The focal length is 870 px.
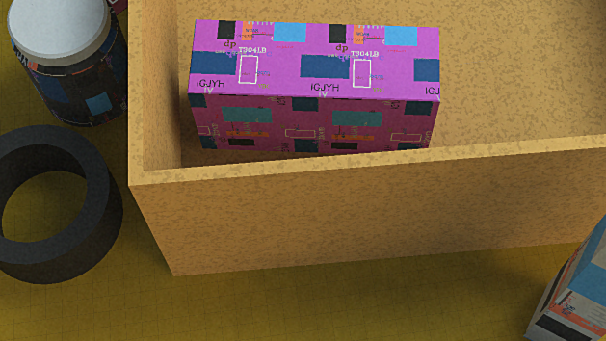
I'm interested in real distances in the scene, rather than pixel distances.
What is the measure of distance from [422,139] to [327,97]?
0.09m

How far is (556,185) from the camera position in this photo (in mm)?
548

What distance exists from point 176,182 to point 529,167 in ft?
0.68

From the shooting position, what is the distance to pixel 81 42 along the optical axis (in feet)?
2.00

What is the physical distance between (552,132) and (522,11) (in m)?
0.12

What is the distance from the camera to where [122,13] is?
0.75m

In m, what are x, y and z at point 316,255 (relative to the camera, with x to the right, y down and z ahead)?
(0.010, 0.062, 0.634)

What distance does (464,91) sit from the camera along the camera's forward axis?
2.320 ft

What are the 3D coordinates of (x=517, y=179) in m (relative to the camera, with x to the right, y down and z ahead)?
(0.132, 0.006, 0.534)

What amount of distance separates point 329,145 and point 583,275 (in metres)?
0.24

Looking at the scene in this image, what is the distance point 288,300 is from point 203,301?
0.204 ft

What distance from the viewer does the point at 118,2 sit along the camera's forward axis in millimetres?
750

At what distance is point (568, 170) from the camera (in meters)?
0.53

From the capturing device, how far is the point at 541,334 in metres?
0.60

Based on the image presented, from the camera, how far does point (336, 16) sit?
2.422ft

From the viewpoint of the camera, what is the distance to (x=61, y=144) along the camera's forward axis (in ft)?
2.11

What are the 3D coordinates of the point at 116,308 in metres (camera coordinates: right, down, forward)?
(-0.136, 0.101, 0.641)
